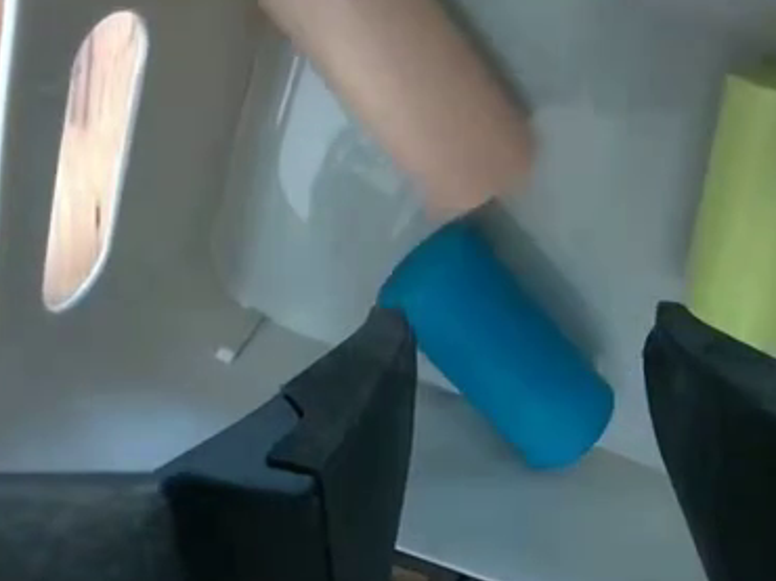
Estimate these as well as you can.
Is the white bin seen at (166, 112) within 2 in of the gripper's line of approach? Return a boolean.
False

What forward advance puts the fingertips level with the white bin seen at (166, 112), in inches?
Still 1.3 in.

